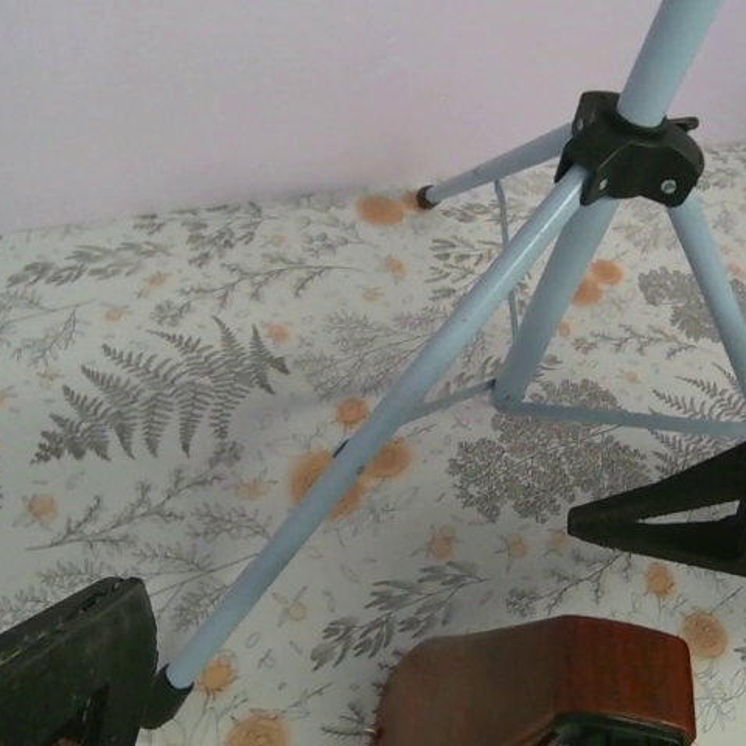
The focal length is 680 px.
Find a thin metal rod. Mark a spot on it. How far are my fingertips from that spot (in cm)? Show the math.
Where the fingertips would meet: pixel (464, 614), depth ≈ 9.5 cm
Thin metal rod: pixel (505, 271), depth ≈ 27.1 cm
Forward = object depth − fingertip depth = 27.1 − 9.5 = 17.6 cm
Right of the fingertips ≈ 2.0 cm
Down from the fingertips ≈ -7.5 cm
Straight-line distance = √(forward² + right² + down²) = √(17.6² + 2.0² + (-7.5)²) = 19.2 cm
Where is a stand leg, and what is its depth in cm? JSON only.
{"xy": [437, 190], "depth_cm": 54.1}
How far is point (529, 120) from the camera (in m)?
0.611
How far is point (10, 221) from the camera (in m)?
0.465
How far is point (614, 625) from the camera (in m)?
0.181
